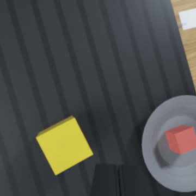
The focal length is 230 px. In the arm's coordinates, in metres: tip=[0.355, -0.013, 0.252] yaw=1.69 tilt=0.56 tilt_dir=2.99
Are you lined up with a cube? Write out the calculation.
Cube: at (64, 145)
Going straight down, the gripper lands at: (78, 126)
Offset right in the picture ≈ -0.022 m
Offset up in the picture ≈ -0.017 m
Picture right, in the arm's axes = (cos(yaw), sin(yaw)) = (cos(1.69), sin(1.69)) = (-0.119, 0.993)
Picture up, in the arm's axes = (-sin(yaw), cos(yaw)) = (-0.993, -0.119)
Move = offset right × picture right + offset up × picture up = -0.022 × (-0.119, 0.993) + (-0.017) × (-0.993, -0.119) = (0.019, -0.020) m
New position = tip + move = (0.355, -0.013) + (0.019, -0.020) = (0.374, -0.033) m
Length of the move = √(0.019² + (-0.020)²) = 0.028 m
Lined up (within 0.02 m)? 0.028 ≥ 0.02, so no
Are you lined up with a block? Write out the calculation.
Block: at (182, 139)
Going straight down, the gripper lands at: (78, 126)
Offset right in the picture ≈ 0.149 m
Offset up in the picture ≈ -0.013 m
Picture right, in the arm's axes = (cos(yaw), sin(yaw)) = (cos(1.69), sin(1.69)) = (-0.119, 0.993)
Picture up, in the arm's axes = (-sin(yaw), cos(yaw)) = (-0.993, -0.119)
Move = offset right × picture right + offset up × picture up = 0.149 × (-0.119, 0.993) + (-0.013) × (-0.993, -0.119) = (-0.005, 0.150) m
New position = tip + move = (0.355, -0.013) + (-0.005, 0.150) = (0.350, 0.137) m
Length of the move = √((-0.005)² + 0.150²) = 0.150 m
Lined up (within 0.02 m)? 0.150 ≥ 0.02, so no
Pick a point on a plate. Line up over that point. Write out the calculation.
Plate: at (194, 162)
Going straight down, the gripper lands at: (78, 126)
Offset right in the picture ≈ 0.189 m
Offset up in the picture ≈ -0.055 m
Picture right, in the arm's axes = (cos(yaw), sin(yaw)) = (cos(1.69), sin(1.69)) = (-0.119, 0.993)
Picture up, in the arm's axes = (-sin(yaw), cos(yaw)) = (-0.993, -0.119)
Move = offset right × picture right + offset up × picture up = 0.189 × (-0.119, 0.993) + (-0.055) × (-0.993, -0.119) = (0.032, 0.194) m
New position = tip + move = (0.355, -0.013) + (0.032, 0.194) = (0.387, 0.181) m
Length of the move = √(0.032² + 0.194²) = 0.197 m
Lined up before moving (within 0.02 m)? 0.197 ≥ 0.02, so no
